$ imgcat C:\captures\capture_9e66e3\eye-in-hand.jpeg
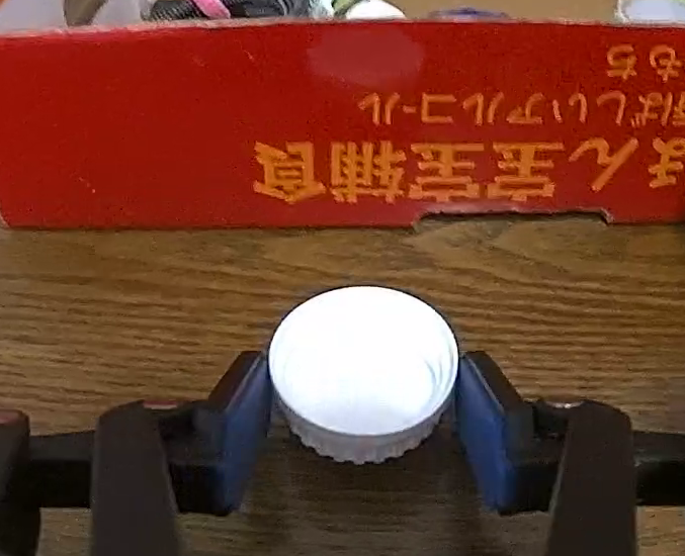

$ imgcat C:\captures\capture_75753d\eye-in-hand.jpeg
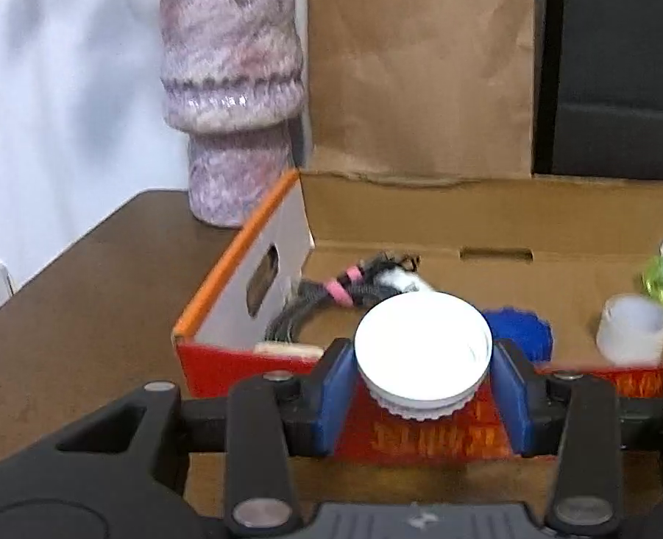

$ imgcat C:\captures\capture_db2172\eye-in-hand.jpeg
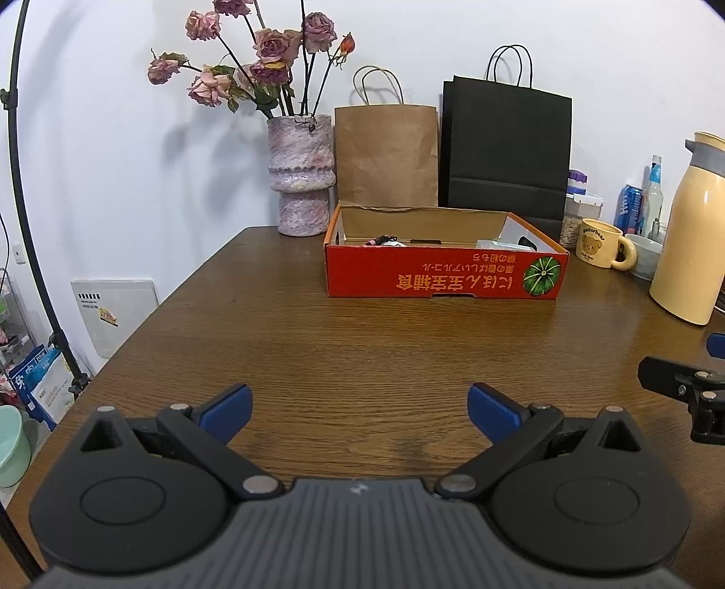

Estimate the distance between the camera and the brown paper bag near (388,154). Looks like 0.622 metres.
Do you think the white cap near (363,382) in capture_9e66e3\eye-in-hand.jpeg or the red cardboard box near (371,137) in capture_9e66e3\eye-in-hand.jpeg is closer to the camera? The white cap is nearer the lens.
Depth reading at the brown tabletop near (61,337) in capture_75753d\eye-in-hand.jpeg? The camera is 0.366 metres from the brown tabletop near (61,337) in capture_75753d\eye-in-hand.jpeg.
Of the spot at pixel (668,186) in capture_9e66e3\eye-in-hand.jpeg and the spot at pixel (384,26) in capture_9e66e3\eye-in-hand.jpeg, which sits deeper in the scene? The spot at pixel (668,186) in capture_9e66e3\eye-in-hand.jpeg sits farther back.
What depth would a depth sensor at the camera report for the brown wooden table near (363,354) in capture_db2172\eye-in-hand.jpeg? It's about 0.332 metres away.
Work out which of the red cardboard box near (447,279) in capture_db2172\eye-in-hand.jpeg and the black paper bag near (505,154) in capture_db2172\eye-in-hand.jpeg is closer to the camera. The red cardboard box, it seems.
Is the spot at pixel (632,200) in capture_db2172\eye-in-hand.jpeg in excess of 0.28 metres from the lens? Yes
